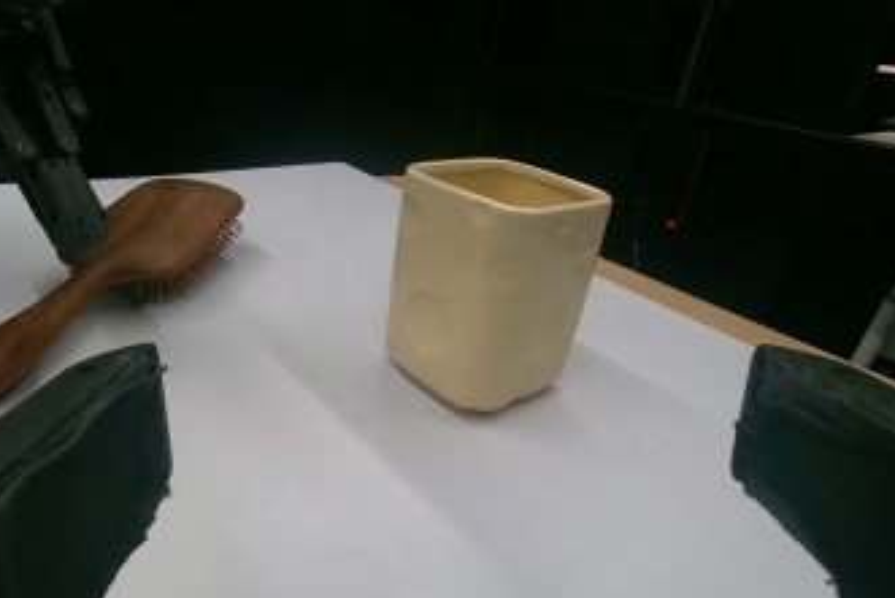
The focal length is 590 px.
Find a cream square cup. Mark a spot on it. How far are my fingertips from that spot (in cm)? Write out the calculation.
Where the fingertips would meet: at (445, 358), depth ≈ 11.2 cm
Cream square cup: at (501, 228), depth ≈ 24.6 cm
Ahead = object depth - fingertip depth = 24.6 - 11.2 = 13.4 cm
Right of the fingertips ≈ 3.4 cm
Down from the fingertips ≈ -4.7 cm
Distance = √(ahead² + right² + down²) = √(13.4² + 3.4² + (-4.7)²) = 14.6 cm
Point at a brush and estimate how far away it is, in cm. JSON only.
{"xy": [174, 225], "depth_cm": 37.2}
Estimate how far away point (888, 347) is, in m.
1.412
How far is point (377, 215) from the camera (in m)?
0.570
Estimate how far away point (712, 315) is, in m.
0.491
